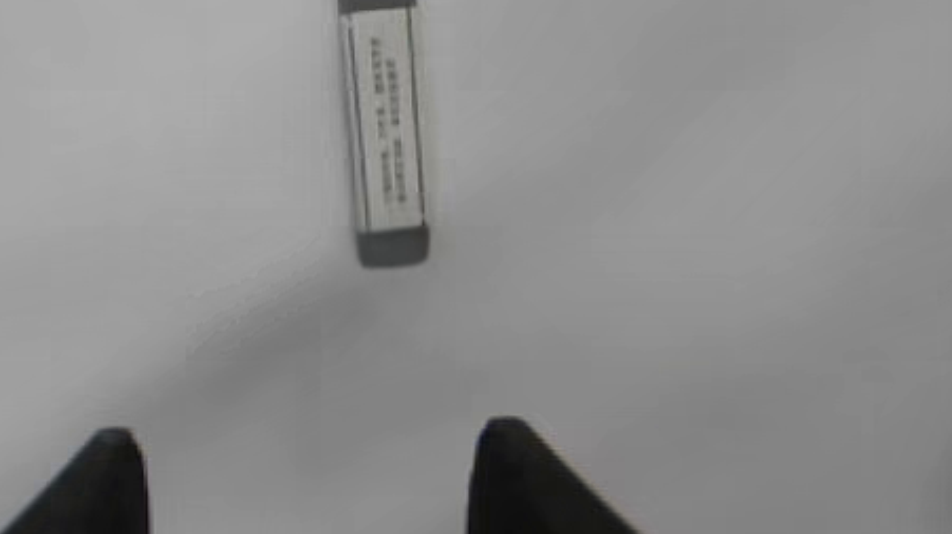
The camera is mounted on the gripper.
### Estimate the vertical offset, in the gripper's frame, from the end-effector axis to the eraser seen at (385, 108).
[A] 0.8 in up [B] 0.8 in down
[A]

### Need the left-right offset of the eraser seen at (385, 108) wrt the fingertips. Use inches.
0.6 in to the right

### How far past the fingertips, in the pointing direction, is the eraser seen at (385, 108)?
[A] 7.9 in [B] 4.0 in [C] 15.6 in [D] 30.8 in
[B]

